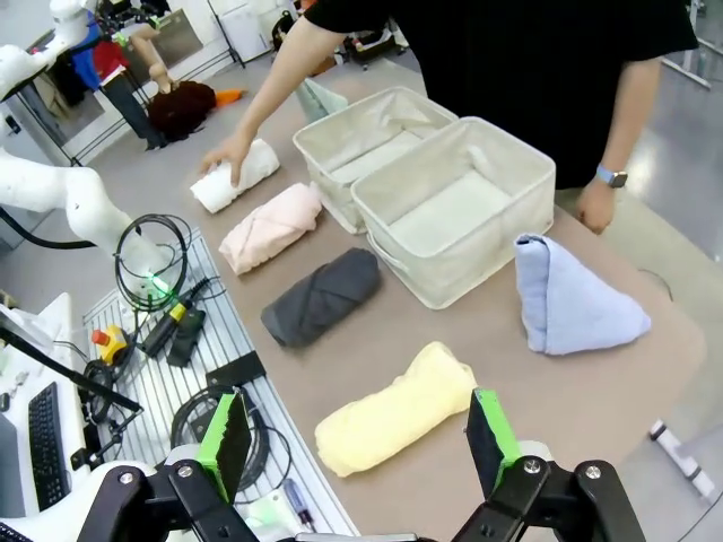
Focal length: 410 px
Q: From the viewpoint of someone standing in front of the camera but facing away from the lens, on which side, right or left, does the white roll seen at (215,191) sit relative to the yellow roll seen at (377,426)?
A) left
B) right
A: A)
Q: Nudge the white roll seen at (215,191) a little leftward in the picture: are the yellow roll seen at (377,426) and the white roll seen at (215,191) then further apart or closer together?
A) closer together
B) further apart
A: B)
